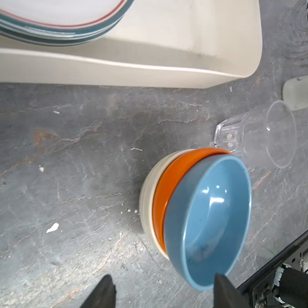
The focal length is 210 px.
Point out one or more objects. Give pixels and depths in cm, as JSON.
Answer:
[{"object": "bowls", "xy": [205, 216], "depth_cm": 23.4}]

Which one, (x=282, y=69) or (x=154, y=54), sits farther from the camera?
(x=282, y=69)

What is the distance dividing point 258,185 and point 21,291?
383 millimetres

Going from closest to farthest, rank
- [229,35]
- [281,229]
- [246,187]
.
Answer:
[246,187] → [229,35] → [281,229]

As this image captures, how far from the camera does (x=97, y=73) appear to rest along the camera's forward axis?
177 millimetres

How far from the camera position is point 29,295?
19.1 cm

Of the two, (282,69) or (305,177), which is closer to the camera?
(282,69)

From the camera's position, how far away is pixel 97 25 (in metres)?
0.19

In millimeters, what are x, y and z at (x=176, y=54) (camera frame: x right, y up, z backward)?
(32, 125, -288)

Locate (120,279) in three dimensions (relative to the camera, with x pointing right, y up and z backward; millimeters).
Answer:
(-38, -136, -236)

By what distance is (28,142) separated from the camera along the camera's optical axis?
0.20m

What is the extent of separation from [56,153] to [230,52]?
26.4 cm

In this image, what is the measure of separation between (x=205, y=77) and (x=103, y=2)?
0.12 metres

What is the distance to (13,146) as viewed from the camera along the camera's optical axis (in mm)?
192

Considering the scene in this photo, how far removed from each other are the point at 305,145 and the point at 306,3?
335 mm

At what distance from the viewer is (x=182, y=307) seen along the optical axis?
280 millimetres

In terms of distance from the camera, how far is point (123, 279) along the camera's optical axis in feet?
0.78

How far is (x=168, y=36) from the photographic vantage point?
0.926 ft
